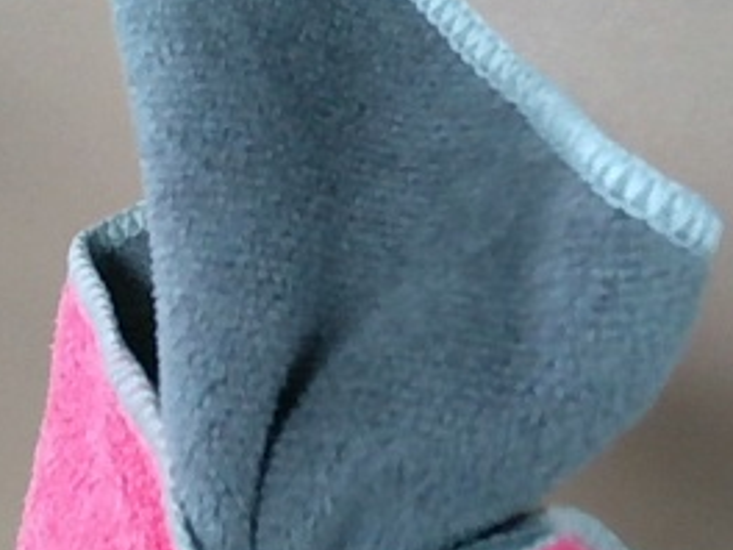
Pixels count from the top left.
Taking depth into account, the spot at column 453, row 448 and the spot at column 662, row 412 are 28.6 cm apart.
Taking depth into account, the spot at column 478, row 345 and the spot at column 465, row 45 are 4.1 cm apart.
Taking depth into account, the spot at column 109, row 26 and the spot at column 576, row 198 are 36.8 cm apart.
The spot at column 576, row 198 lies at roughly 14.6 cm from the camera.
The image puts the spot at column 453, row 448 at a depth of 14.8 cm.
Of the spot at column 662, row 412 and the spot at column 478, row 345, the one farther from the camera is the spot at column 662, row 412.
